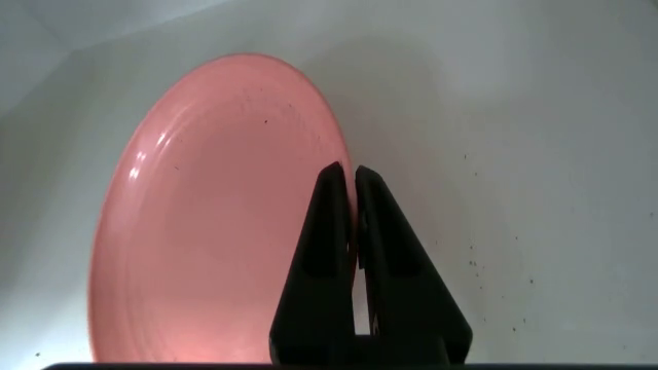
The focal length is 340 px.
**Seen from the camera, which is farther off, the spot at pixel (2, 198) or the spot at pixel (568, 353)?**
the spot at pixel (2, 198)

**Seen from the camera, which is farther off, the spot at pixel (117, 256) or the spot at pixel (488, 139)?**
the spot at pixel (117, 256)

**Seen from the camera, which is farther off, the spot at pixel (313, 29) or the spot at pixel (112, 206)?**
the spot at pixel (313, 29)

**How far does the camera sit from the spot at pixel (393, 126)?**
184 mm

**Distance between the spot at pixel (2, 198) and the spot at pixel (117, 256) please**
237 mm

